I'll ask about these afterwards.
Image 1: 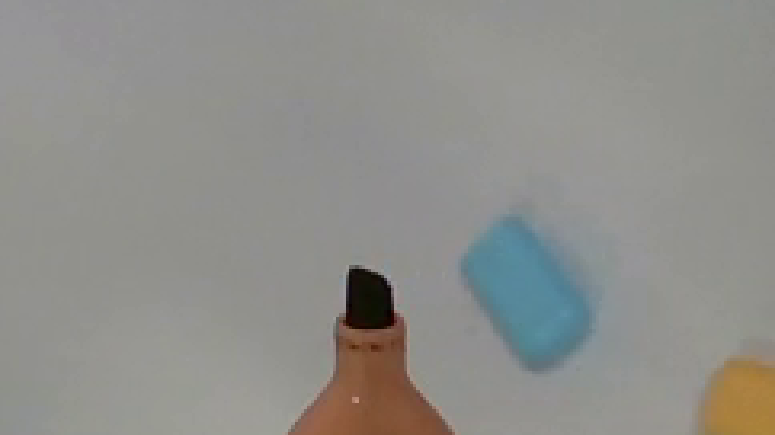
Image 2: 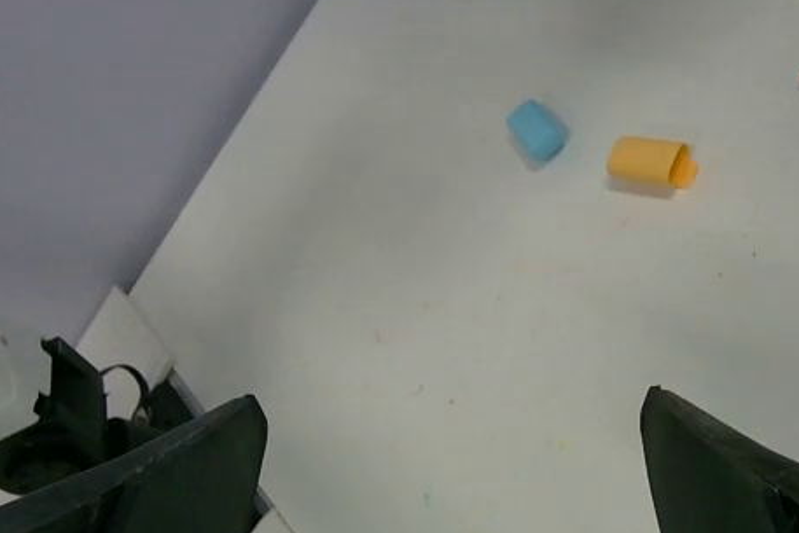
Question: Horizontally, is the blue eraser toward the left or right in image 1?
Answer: right

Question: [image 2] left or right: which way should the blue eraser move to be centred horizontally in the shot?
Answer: left

